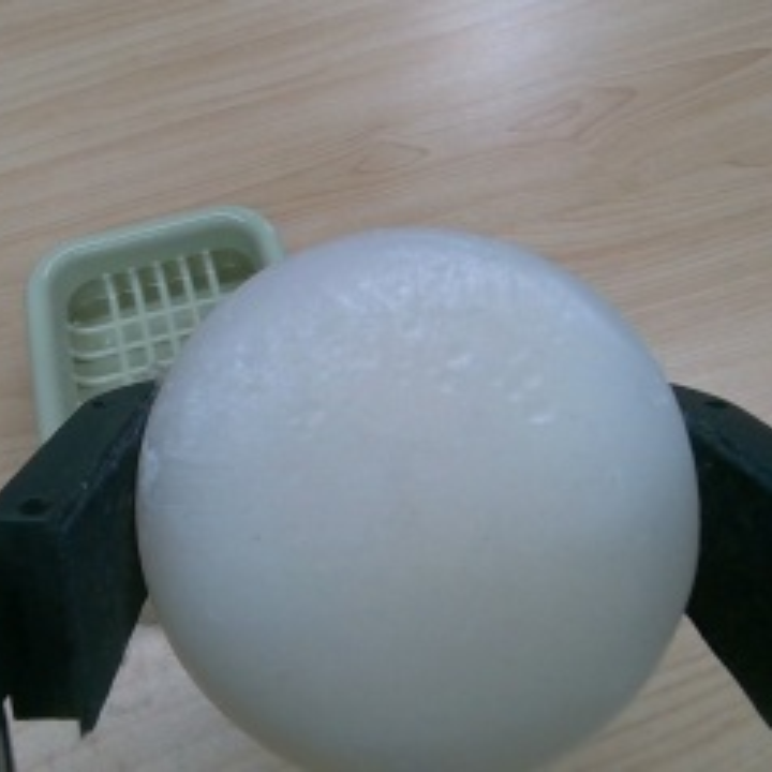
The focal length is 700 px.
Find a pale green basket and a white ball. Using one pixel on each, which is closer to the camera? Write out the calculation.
Pale green basket: pixel (133, 303), depth ~ 23.6 cm
White ball: pixel (416, 496), depth ~ 7.0 cm
Depths: 7.0 < 23.6
Closer to the camera: white ball
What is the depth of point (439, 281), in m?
0.076
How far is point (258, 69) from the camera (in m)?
0.308
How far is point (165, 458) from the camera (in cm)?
7.7
